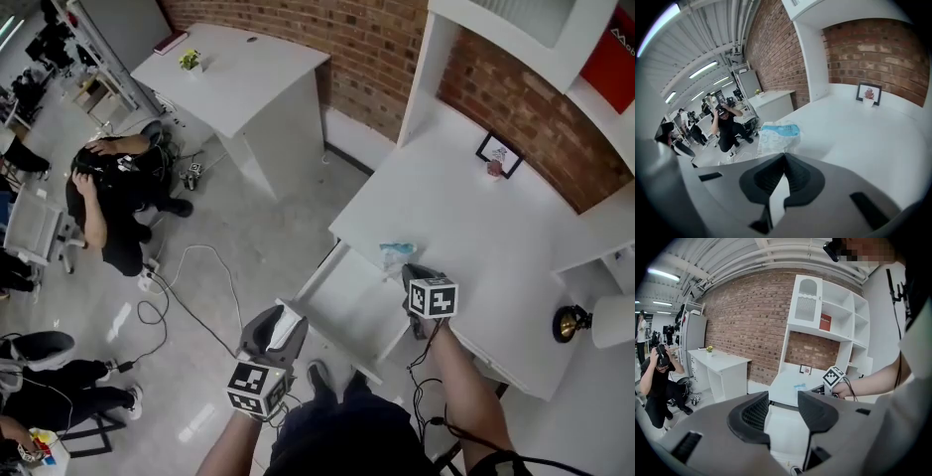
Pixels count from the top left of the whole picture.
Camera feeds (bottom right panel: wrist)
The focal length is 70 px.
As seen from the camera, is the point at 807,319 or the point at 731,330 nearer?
the point at 807,319

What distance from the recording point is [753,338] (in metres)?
1.070

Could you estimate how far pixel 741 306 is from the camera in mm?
1031

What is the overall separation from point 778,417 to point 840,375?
0.499 metres

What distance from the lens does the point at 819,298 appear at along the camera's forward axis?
0.541m

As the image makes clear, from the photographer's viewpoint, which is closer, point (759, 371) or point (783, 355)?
point (783, 355)

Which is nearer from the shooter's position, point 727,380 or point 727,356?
point 727,380

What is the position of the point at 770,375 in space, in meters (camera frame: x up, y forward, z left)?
(-0.312, 1.111, 0.210)

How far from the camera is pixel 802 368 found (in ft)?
2.931

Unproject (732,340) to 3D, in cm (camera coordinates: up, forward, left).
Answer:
(31.5, 114.8, 95.6)

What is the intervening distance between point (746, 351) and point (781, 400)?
1.032 meters

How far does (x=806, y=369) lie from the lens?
0.826 m

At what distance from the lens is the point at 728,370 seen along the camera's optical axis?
2.223ft

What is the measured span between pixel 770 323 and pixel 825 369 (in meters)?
1.071

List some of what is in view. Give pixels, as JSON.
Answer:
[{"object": "drawer", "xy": [782, 426]}, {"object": "packet", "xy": [799, 387]}]

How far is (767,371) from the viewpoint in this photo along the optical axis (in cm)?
110.8

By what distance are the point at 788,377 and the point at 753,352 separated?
733 millimetres

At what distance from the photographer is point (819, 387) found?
293 millimetres
